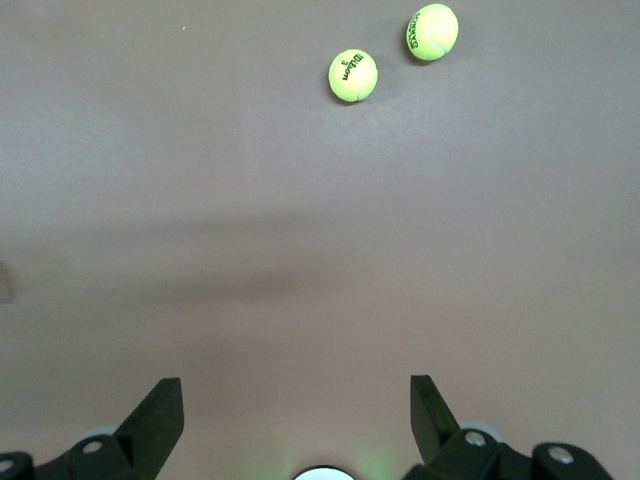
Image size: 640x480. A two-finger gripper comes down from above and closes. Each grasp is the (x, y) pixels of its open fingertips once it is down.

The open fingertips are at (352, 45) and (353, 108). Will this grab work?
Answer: Yes

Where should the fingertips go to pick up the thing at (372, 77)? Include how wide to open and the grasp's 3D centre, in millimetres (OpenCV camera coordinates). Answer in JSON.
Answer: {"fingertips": [[322, 69], [381, 86]], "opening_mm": 87, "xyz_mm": [42, -232, 546]}

